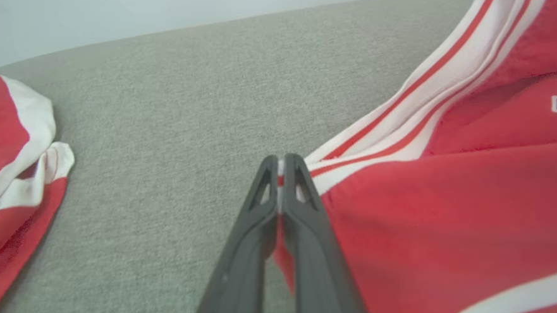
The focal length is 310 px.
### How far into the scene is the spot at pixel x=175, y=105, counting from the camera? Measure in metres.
Approximately 0.219m.

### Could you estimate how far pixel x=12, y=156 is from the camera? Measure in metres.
0.178m.

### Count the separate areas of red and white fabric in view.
Two, left and right

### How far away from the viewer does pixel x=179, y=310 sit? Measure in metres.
0.131m or so.

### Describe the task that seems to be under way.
The gripper seems to be handling red and white cloth on a grey surface.

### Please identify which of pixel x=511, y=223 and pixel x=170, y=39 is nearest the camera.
The nearer one is pixel x=511, y=223.

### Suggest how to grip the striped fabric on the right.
Pinch a fold or edge gently

